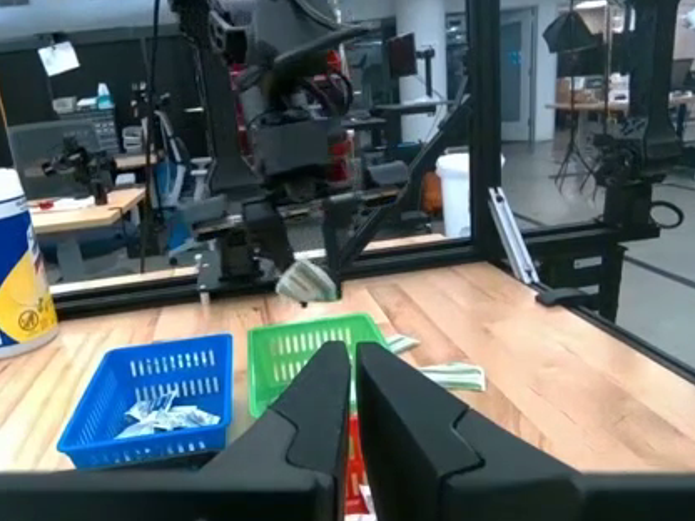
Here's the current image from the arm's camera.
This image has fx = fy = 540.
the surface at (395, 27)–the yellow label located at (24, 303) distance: 12.0 feet.
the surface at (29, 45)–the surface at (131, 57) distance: 1.9 feet.
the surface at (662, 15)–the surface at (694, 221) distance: 11.9 feet.
